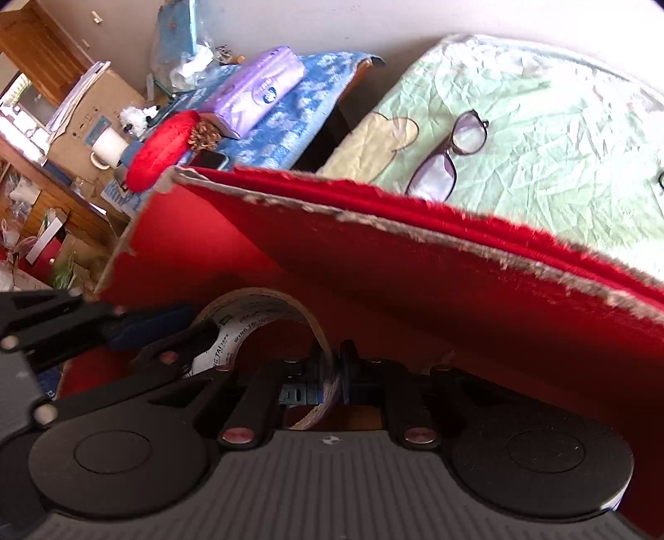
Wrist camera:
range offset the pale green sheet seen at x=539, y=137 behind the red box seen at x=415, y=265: 118 mm
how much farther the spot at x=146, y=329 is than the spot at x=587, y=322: 65 mm
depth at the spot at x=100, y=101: 693 mm
